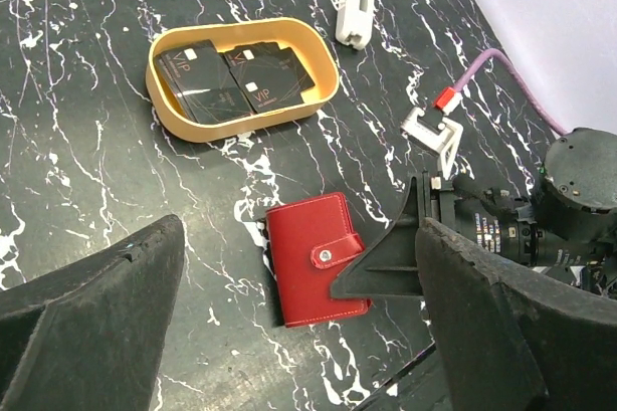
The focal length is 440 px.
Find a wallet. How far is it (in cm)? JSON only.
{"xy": [315, 240], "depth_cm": 37.8}
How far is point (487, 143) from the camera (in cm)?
60.2
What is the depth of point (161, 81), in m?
0.40
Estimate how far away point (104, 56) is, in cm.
39.8
